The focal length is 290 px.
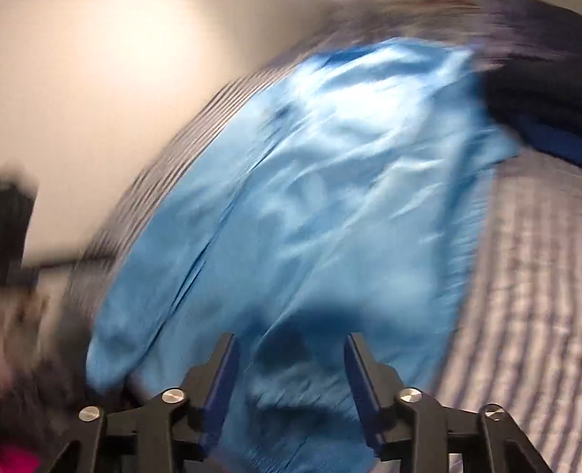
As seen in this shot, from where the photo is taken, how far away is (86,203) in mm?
580

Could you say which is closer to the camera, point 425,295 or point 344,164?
point 425,295

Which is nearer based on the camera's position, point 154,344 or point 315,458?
point 315,458

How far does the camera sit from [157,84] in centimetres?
65.2

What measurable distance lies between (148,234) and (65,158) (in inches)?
14.26

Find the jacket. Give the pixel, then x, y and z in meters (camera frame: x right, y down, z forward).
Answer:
[322, 186], at (0.033, -0.054, 0.312)

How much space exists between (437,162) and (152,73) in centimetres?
72.1

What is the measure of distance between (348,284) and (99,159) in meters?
0.659

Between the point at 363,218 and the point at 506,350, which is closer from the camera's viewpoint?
the point at 506,350

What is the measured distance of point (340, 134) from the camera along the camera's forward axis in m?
0.364

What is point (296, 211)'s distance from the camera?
0.303 m

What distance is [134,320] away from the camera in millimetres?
314

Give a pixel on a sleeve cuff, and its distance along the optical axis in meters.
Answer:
(311, 472), 0.158 meters

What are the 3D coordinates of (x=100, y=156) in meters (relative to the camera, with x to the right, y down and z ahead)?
(-0.457, -0.203, 0.582)

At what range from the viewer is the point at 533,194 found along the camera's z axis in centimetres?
22.4

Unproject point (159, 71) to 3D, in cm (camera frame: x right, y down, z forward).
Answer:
(-34.8, -45.1, 64.3)

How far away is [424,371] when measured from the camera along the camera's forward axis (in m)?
0.184

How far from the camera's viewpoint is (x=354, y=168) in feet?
1.016

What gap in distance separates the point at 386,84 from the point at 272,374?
17.27 inches
